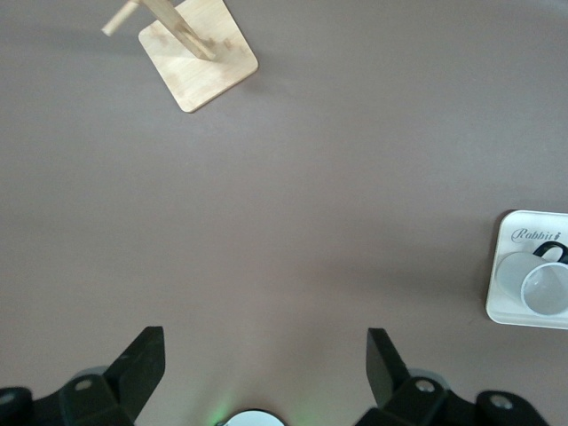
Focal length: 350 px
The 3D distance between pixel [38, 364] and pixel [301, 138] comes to 72.1 centimeters.
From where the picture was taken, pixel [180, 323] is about 69.4 centimeters away.
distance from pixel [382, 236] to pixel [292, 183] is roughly 19.8 centimeters
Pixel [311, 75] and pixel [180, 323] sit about 54.0 centimeters from each other.
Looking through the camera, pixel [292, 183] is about 64.2 centimeters away.
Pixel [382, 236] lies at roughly 65.0 centimeters from the camera.
